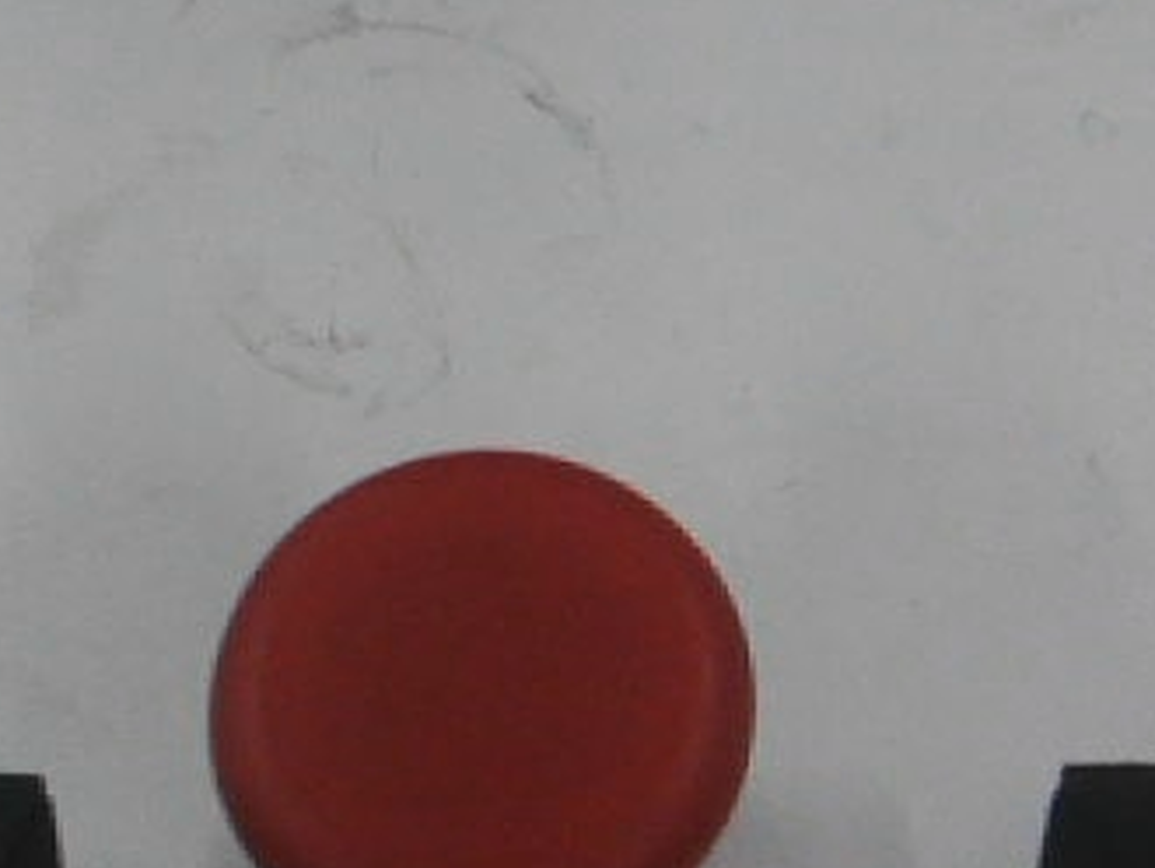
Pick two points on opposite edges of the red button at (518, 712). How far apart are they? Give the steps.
Real size ≈ 3.8 cm
Opposite edges: (215, 712), (750, 712)
Size in pixels = 750 − 215 = 535 px
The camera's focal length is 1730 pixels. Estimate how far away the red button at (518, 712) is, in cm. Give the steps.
Depth = focal length × real size ÷ size in pixels = 1730 × 3.8 ÷ 535 = 12.3 cm
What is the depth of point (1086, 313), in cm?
22.4
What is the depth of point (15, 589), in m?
0.21
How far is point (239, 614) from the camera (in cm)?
12.8
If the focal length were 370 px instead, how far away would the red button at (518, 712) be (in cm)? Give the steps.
Depth = focal length × real size ÷ size in pixels = 370 × 3.8 ÷ 535 = 2.6 cm
